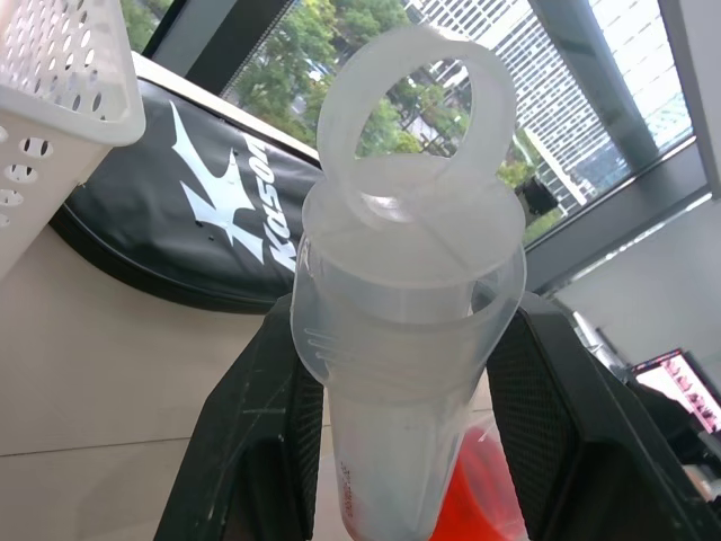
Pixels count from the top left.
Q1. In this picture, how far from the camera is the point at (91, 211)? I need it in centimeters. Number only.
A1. 22

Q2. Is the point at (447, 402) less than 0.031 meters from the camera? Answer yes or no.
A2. No

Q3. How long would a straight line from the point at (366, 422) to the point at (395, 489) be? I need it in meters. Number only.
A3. 0.02

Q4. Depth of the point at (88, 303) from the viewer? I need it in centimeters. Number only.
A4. 21

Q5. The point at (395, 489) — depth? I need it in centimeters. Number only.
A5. 9

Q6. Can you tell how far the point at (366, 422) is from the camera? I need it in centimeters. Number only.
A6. 8

